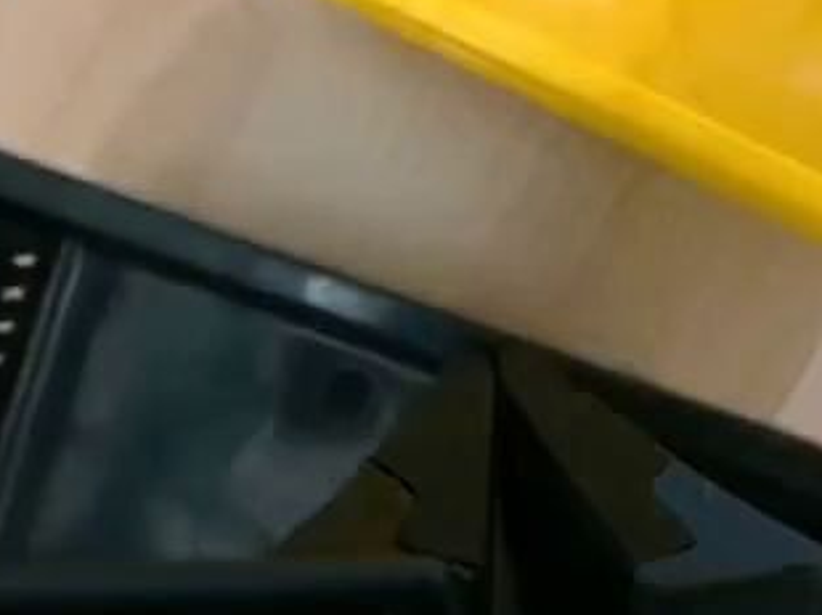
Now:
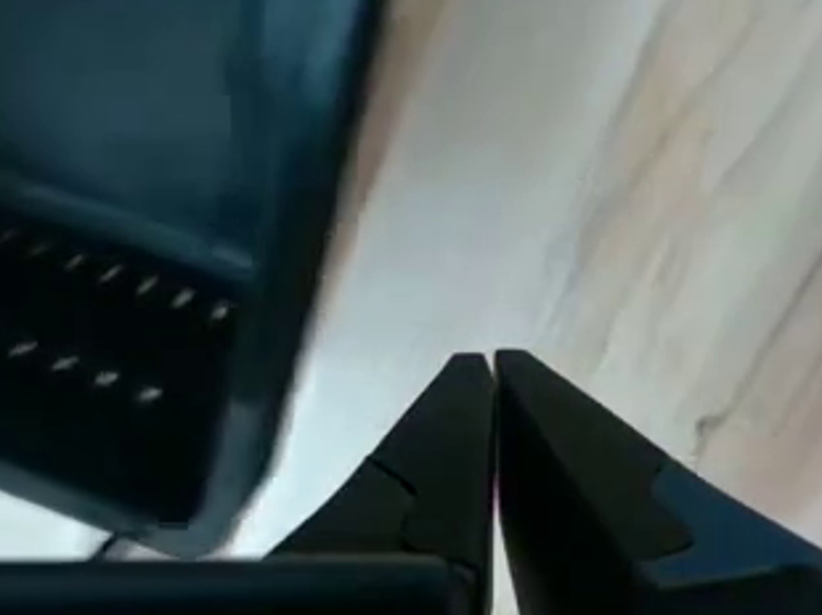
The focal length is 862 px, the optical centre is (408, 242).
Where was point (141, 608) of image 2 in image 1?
on the gripper
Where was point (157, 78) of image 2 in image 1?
hidden
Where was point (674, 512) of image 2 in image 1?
on the gripper
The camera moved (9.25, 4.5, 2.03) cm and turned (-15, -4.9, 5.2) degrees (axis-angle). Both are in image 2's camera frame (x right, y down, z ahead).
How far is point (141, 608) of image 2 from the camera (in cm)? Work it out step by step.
Match in image 1: it moves with the camera, so can't triangulate
Depth by eye: about 3.5 cm
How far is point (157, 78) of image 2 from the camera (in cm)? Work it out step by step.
Match in image 1: hidden, so can't triangulate
Depth by eye: about 20.5 cm
